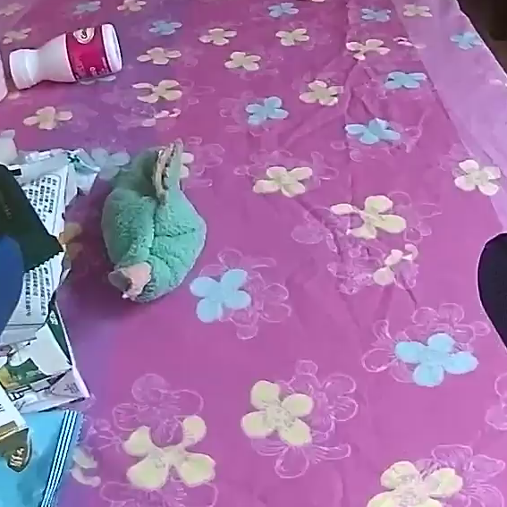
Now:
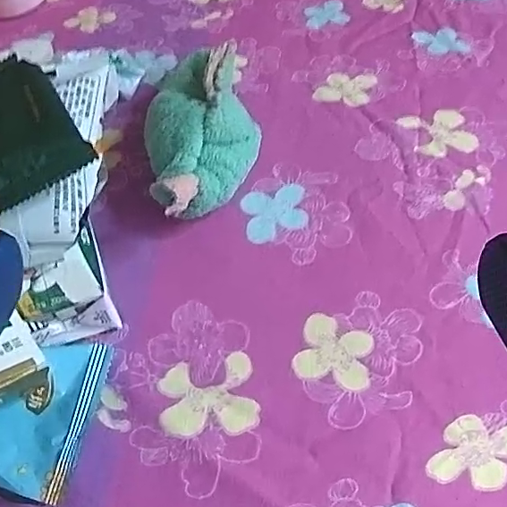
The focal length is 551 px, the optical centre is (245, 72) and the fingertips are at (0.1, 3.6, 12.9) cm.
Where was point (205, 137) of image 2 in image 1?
[156, 230]
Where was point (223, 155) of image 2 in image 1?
[173, 245]
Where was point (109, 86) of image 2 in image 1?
[69, 183]
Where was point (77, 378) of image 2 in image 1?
[52, 441]
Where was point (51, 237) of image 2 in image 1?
[23, 319]
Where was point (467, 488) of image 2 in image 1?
out of view
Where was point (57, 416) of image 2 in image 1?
[36, 473]
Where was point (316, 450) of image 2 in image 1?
[266, 497]
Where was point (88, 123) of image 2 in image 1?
[52, 219]
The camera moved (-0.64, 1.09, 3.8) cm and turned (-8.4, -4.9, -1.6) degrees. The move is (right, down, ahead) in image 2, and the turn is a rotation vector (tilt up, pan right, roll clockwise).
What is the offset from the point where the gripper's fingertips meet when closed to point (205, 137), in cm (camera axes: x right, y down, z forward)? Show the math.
In image 1: (156, 230)
Lens distortion: small
Without the rotation = (156, 230) rotated by (8.4, 4.9, 1.6) degrees = (203, 143)
Disparity in y = 143 - 137 = 6 px, too small to triangulate
Estimated depth: about 27.7 cm
Right of the camera = (x - centre x) * depth / focal length = (205 - 245) * 27.7 / 551 = -2.0 cm
Down from the camera = (y - centre y) * depth / focal length = (137 - 72) * 27.7 / 551 = 3.3 cm
Offset = (right, down, depth) - fingertips = (-2.0, 3.3, 27.7) - (0.1, 3.6, 12.9) = (-2.1, -0.3, 14.8) cm
Between the fingers? no
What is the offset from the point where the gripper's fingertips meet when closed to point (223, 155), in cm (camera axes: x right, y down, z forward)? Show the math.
In image 1: (173, 245)
Lens distortion: small
Without the rotation = (173, 245) rotated by (8.4, 4.9, 1.6) degrees = (219, 157)
Disparity in x = 219 - 223 = -4 px, too small to triangulate
Estimated depth: about 28.1 cm
Right of the camera = (x - centre x) * depth / focal length = (223 - 245) * 28.1 / 551 = -1.1 cm
Down from the camera = (y - centre y) * depth / focal length = (155 - 72) * 28.1 / 551 = 4.2 cm
Offset = (right, down, depth) - fingertips = (-1.1, 4.2, 28.1) - (0.1, 3.6, 12.9) = (-1.2, 0.6, 15.2) cm
Between the fingers? no
